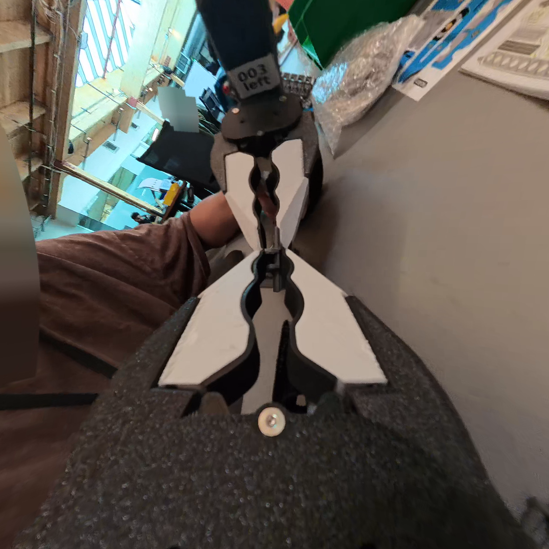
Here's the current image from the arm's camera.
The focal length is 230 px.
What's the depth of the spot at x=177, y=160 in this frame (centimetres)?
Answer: 120.1
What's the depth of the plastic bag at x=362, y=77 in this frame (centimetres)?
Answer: 23.3
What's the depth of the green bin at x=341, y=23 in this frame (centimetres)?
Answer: 28.2
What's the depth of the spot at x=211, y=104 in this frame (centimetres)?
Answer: 375.0
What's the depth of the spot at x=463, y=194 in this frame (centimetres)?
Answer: 14.6
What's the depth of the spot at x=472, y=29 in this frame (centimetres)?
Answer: 19.3
